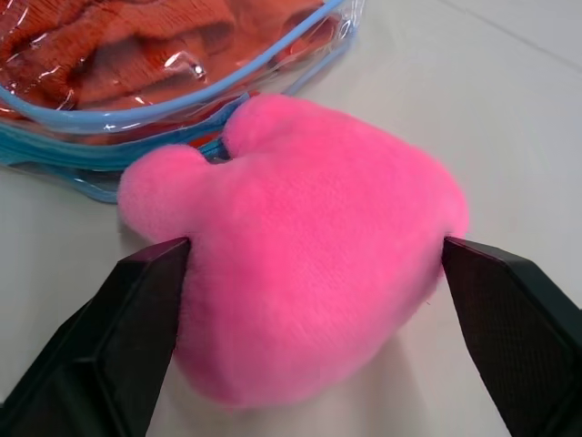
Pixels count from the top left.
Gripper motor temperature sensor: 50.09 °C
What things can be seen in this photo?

A pink plush toy, a clear pouch with orange-red fabric inside, and two black gripper jaws.

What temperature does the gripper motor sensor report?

The gripper motor sensor reports 50.09 °C.

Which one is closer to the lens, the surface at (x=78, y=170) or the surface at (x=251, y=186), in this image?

The surface at (x=251, y=186).

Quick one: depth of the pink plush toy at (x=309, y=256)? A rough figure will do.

8cm.

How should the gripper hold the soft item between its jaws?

Grip it gently but firmly enough that it doesn't slip, since it is soft and squashes easily.

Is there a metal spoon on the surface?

No, there is no metal spoon in view.

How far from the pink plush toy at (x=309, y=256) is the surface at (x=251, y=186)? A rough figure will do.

2cm.

